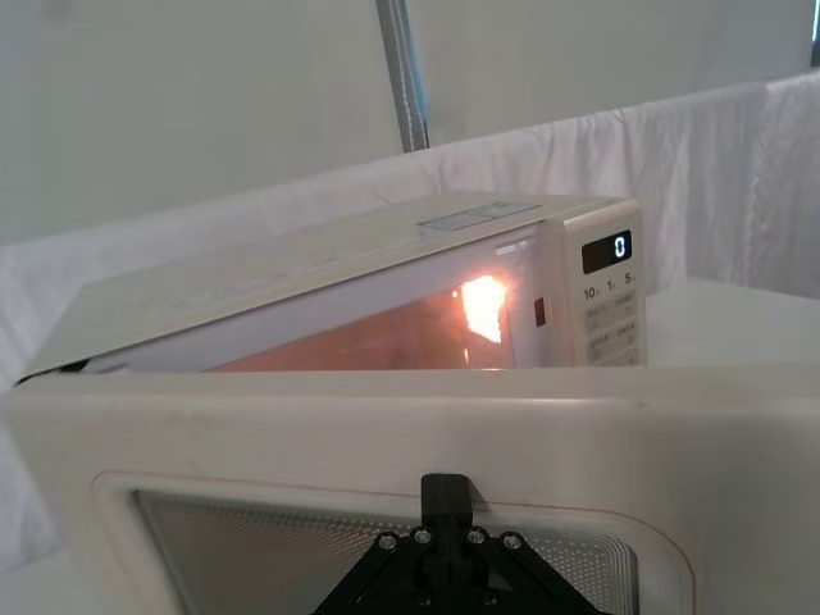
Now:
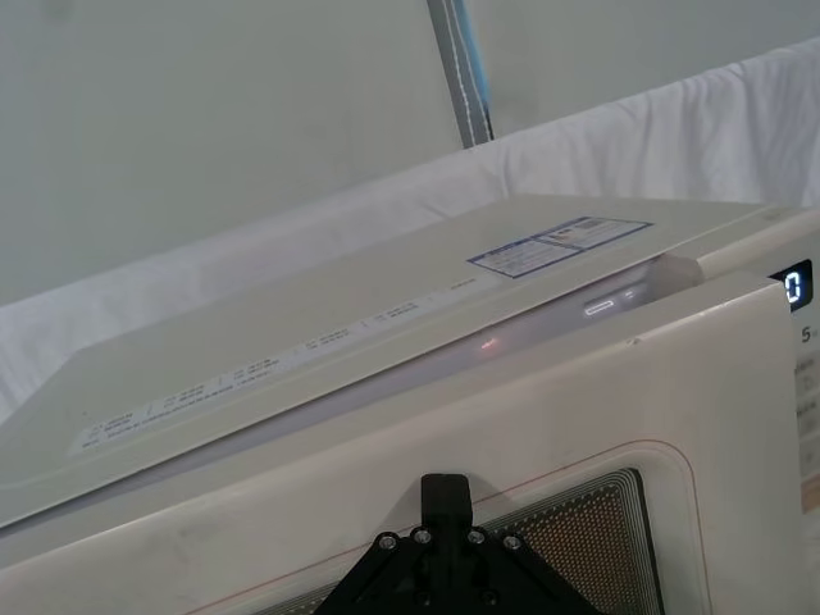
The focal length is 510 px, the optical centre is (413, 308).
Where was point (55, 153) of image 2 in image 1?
[34, 119]
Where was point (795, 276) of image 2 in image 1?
[621, 239]
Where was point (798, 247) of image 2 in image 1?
[623, 221]
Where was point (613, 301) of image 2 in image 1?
[513, 247]
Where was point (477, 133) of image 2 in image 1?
[416, 143]
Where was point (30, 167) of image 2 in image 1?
[7, 129]
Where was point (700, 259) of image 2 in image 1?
[565, 222]
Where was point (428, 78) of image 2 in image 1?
[377, 93]
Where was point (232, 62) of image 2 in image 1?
[208, 58]
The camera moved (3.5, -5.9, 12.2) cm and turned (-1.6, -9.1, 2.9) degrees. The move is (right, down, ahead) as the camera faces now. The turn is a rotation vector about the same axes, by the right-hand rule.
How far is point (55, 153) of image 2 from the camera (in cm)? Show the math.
Match in image 1: (34, 119)
Lens distortion: small
With the camera's turn undone = (34, 119) rotated by (1.6, 9.1, -2.9) degrees = (136, 138)
Shift in x = 136 − 55 = 81 px
Pixels from centre = 136 − 413 = -277 px
Depth = (focal length × move right − pixels from centre × move ahead) ÷ shift = (510 × 3.5 − (-277) × 12.2) ÷ 81 = (1785 − (-3379.4)) ÷ 81 = 5164.4 ÷ 81 = 63.8 cm
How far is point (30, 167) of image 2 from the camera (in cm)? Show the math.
Match in image 1: (7, 129)
Lens distortion: small
With the camera's turn undone = (7, 129) rotated by (1.6, 9.1, -2.9) degrees = (115, 149)
Shift in x = 115 − 30 = 85 px
Pixels from centre = 115 − 413 = -298 px
Depth = (focal length × move right − pixels from centre × move ahead) ÷ shift = (510 × 3.5 − (-298) × 12.2) ÷ 85 = (1785 − (-3635.6)) ÷ 85 = 5420.6 ÷ 85 = 63.8 cm
